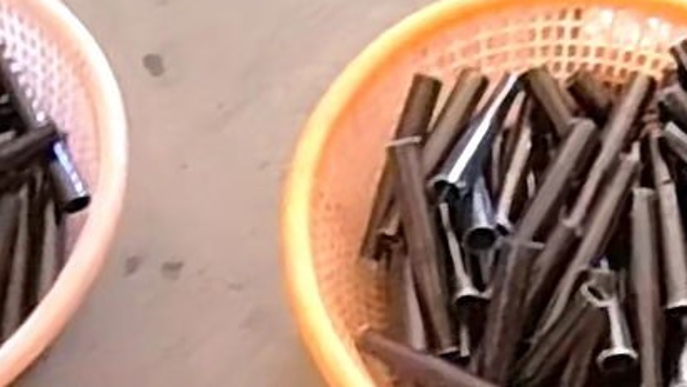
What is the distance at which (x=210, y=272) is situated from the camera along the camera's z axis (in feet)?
2.73

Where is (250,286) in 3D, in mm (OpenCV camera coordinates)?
(-68, 69, 821)

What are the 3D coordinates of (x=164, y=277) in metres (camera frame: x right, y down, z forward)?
(-0.133, 0.063, 0.832)

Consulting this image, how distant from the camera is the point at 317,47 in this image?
0.95 meters

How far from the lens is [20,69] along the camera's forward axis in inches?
33.51

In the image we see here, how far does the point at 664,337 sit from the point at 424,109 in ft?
0.79

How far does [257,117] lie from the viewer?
915 mm

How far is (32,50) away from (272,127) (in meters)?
0.19

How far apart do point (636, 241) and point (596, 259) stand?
0.104 ft

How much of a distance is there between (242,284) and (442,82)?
0.694ft

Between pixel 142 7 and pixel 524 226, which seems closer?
pixel 524 226

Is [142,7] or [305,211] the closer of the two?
[305,211]

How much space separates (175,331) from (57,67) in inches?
8.42

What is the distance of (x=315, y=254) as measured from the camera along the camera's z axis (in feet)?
2.40

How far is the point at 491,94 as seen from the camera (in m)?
0.84

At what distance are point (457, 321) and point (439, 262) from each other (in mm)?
42

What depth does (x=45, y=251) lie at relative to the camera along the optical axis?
2.655 ft

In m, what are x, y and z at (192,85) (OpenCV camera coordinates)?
(-0.125, -0.089, 0.931)

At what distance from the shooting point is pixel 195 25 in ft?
3.15

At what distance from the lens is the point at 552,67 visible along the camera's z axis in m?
0.85
